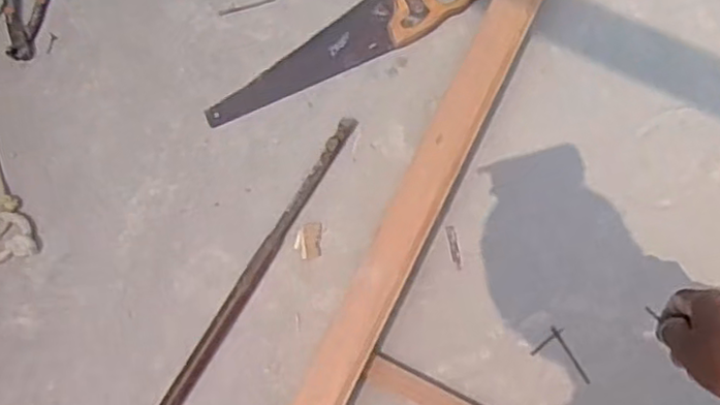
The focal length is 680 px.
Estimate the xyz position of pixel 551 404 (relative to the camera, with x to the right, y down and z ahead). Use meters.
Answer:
(0.221, 0.235, 0.829)

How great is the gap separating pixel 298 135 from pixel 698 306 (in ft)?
1.55

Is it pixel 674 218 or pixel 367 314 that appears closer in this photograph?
pixel 367 314

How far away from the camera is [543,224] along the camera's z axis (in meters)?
0.85

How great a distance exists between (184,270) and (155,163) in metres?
0.14

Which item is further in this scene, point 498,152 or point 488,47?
point 498,152

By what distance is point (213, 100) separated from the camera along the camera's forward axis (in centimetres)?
85.9

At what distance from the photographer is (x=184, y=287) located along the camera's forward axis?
33.33 inches

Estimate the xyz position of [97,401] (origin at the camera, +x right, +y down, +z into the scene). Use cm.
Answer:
(-32.3, 24.5, 83.0)

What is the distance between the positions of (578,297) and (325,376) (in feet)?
1.08

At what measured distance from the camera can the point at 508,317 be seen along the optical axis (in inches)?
33.21

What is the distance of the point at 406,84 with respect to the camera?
2.850 ft

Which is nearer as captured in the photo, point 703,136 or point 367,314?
point 367,314

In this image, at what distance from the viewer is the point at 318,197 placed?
84.5cm

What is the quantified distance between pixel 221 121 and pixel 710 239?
1.980 ft

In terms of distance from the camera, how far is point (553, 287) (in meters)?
0.85

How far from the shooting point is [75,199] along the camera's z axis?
2.767ft

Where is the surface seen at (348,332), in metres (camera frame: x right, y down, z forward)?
(-0.013, 0.136, 0.726)

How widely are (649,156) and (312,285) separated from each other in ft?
1.43

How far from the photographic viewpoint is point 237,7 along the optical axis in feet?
2.85

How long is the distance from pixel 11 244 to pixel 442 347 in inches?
21.59
